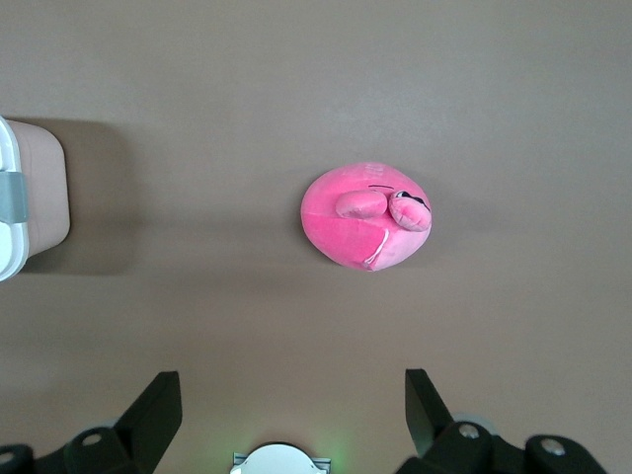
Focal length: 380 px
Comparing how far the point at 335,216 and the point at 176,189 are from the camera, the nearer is the point at 335,216.
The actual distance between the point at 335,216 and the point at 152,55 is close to 38.1 cm.
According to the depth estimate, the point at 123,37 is 57.5 cm from the camera.
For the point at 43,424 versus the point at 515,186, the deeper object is the point at 43,424.
